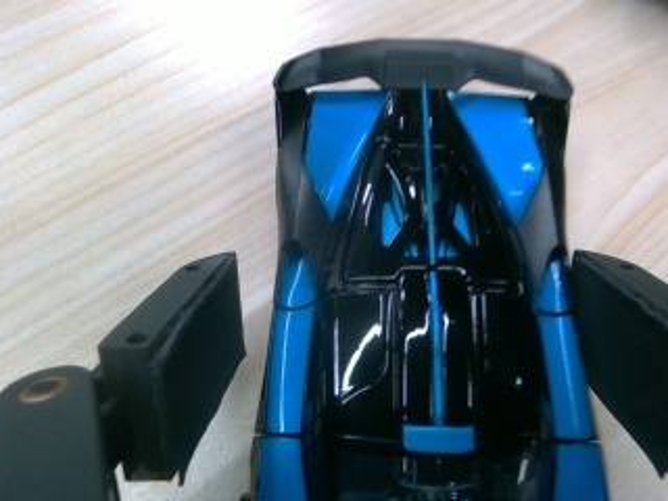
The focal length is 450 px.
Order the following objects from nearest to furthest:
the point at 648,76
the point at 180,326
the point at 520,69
the point at 180,326 → the point at 520,69 → the point at 648,76

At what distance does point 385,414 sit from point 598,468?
0.114 feet

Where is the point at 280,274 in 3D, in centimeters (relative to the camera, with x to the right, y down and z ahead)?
(-1.0, 0.5, 8.6)

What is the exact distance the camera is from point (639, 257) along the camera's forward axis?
119 millimetres

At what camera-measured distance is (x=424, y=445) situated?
7.3cm

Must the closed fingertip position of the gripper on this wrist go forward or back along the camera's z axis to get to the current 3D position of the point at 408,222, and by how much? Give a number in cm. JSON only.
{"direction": "back", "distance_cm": 2.6}

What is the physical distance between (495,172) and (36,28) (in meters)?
0.163

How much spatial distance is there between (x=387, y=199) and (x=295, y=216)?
0.059ft

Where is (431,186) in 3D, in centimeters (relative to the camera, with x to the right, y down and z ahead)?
(1.9, -1.2, 8.7)

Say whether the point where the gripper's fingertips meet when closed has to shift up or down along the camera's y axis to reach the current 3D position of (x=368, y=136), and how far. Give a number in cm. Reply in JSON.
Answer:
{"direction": "up", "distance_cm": 2.9}

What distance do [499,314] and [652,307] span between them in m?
0.023

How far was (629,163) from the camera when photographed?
130 millimetres

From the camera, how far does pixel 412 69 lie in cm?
9.4

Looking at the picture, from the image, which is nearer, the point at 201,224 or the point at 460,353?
the point at 460,353

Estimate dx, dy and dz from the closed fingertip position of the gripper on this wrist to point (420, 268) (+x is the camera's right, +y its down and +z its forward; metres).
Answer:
(-0.001, -0.003, -0.030)

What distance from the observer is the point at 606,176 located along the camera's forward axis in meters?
0.129

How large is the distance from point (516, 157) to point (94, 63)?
0.138 meters

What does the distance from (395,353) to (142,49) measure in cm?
13.6

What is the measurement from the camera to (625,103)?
0.139 m

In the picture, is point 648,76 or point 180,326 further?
point 648,76

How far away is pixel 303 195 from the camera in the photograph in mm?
89

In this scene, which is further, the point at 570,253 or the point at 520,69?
the point at 570,253

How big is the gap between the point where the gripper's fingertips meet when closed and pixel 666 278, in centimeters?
7.3

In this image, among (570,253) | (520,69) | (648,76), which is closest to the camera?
(520,69)

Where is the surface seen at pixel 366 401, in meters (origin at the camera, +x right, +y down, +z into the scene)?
(0.006, 0.026, 0.077)

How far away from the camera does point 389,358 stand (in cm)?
7.8

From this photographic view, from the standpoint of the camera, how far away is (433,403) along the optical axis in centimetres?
7.5
